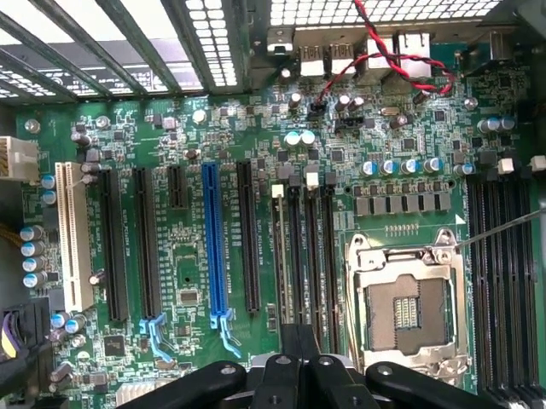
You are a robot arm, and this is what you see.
Estimate depth: the point at (361, 135). Roughly is fine. 21 cm
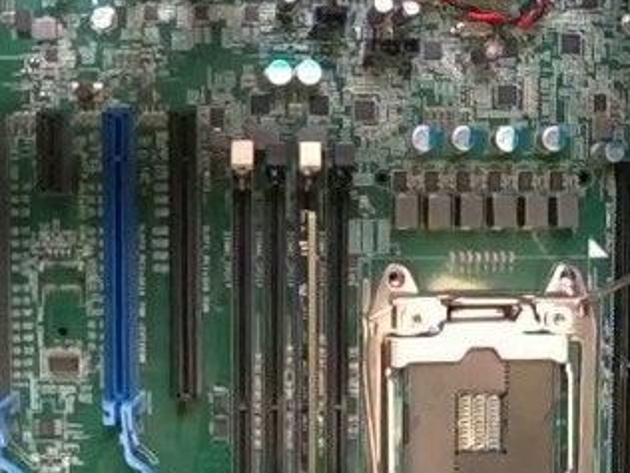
Estimate depth: the point at (100, 354). Roughly is fine. 25 cm
